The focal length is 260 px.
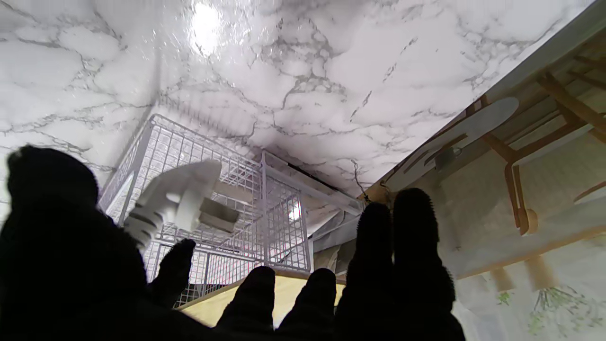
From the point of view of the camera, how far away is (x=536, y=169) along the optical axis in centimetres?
47.2

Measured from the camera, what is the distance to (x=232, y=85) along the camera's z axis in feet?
0.957

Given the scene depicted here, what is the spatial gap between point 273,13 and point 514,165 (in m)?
0.547

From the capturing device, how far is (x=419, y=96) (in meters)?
0.332

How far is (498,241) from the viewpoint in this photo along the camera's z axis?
48.0cm

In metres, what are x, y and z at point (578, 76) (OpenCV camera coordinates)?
(0.539, -0.200, 0.484)

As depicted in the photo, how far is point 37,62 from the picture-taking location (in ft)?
0.819

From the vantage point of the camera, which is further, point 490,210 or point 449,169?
point 449,169

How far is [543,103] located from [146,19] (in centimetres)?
69.9

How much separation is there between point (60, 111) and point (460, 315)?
70.7 centimetres

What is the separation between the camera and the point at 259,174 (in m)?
0.378

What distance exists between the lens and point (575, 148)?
0.429 metres

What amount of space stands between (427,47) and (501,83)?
1.698ft

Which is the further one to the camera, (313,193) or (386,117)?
(313,193)

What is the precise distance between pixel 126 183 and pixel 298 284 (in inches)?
8.78

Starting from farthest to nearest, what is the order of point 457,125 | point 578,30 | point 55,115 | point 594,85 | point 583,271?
point 457,125
point 578,30
point 594,85
point 583,271
point 55,115

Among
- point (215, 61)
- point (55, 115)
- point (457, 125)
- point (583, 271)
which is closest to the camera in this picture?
point (215, 61)

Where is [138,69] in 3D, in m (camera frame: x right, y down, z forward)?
(-0.165, -0.115, 0.267)

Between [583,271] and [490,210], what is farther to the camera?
[490,210]

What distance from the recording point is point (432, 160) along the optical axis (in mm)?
723

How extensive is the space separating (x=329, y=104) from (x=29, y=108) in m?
0.349

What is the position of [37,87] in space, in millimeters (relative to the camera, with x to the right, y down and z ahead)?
(-277, -100, 270)

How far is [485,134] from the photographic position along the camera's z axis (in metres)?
0.608
